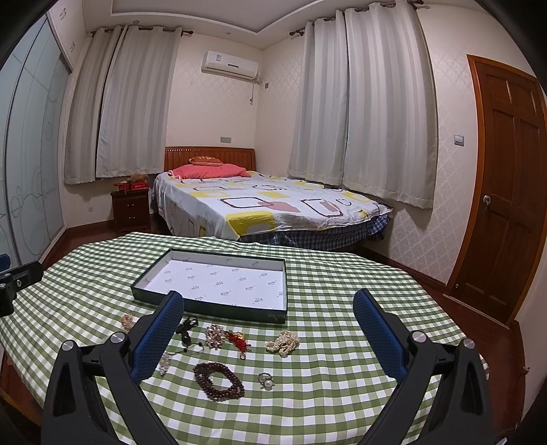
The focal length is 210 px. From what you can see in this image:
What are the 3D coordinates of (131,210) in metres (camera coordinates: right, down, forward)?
(-1.518, -0.280, 1.993)

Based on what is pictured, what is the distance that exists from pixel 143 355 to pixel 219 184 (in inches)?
69.58

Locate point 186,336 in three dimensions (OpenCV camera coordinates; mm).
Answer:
(-133, 169, 303)

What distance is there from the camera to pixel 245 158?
3.027 m

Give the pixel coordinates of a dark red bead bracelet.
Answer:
(219,379)

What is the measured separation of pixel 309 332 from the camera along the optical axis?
0.350 metres

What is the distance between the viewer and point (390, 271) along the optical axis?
0.585 m

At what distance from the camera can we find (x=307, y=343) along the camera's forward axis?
12.77 inches

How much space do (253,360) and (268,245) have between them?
50.7cm

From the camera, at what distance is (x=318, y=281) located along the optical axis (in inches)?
20.71

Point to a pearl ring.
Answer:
(266, 379)

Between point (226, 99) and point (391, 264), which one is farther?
point (226, 99)

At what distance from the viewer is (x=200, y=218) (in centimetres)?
98.1

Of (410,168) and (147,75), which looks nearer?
(410,168)

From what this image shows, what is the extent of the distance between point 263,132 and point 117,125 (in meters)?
2.061

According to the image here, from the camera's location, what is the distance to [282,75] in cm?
233.4

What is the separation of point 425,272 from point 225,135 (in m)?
2.982

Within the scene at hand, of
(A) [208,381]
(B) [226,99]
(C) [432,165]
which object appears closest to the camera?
(A) [208,381]

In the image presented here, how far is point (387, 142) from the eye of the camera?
1.367 metres

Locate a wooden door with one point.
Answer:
[502, 191]
